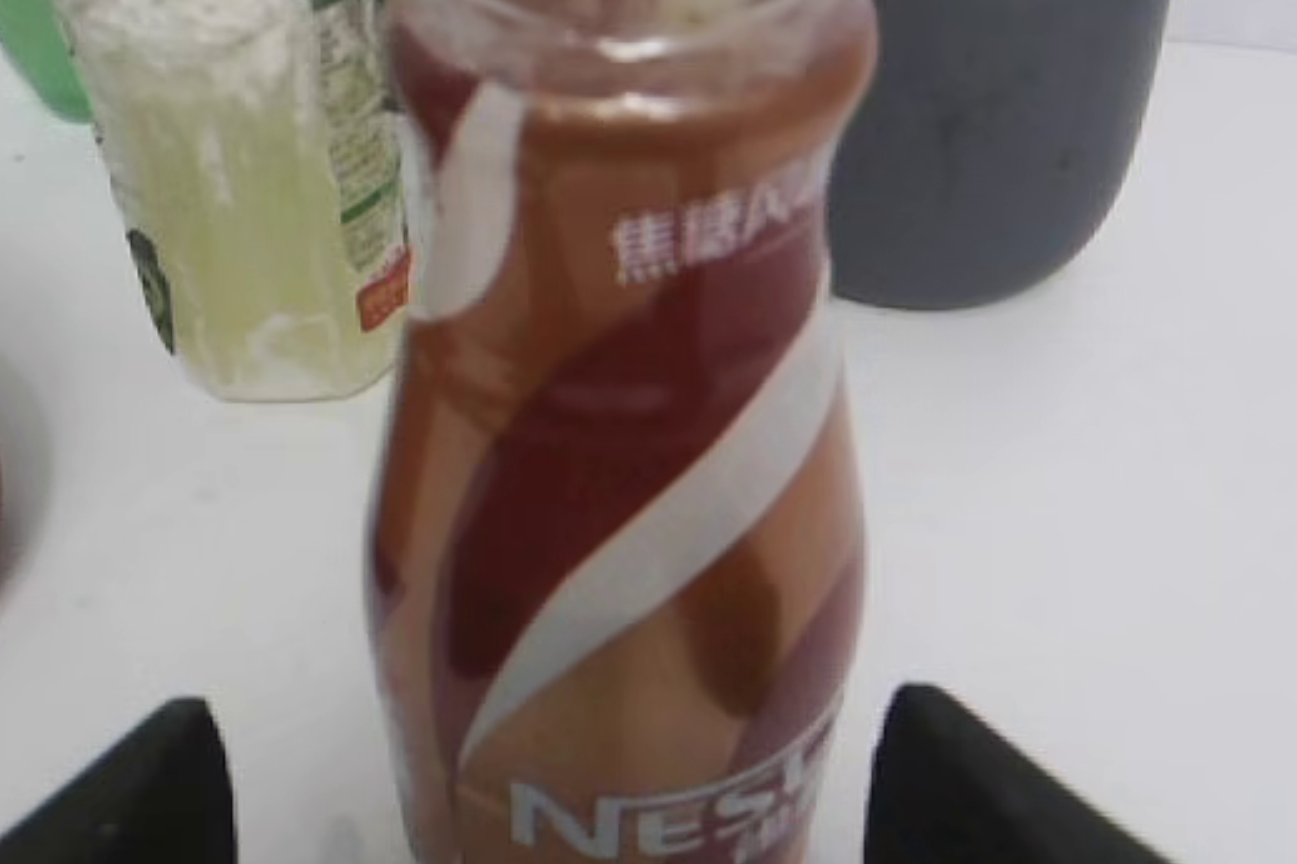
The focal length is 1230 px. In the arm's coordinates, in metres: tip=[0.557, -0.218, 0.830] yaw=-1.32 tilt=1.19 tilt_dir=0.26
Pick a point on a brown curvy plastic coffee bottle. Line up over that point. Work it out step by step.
Brown curvy plastic coffee bottle: pixel (617, 507)
Where the gripper would land: (559, 795)
Error right in the picture ≈ 0.005 m
Error up in the picture ≈ 0.008 m
Picture right, in the arm's axes = (cos(yaw), sin(yaw)) = (cos(-1.32), sin(-1.32)) = (0.248, -0.969)
Picture up, in the arm's axes = (-sin(yaw), cos(yaw)) = (0.969, 0.248)
Move = error right × picture right + error up × picture up = 0.005 × (0.248, -0.969) + 0.008 × (0.969, 0.248) = (0.009, -0.003) m
Goal = tip + move = (0.557, -0.218) + (0.009, -0.003) = (0.566, -0.221) m
Length of the move = √(0.009² + (-0.003)²) = 0.009 m
Lined up already (within 0.02 m)? 0.009 < 0.02, so yes
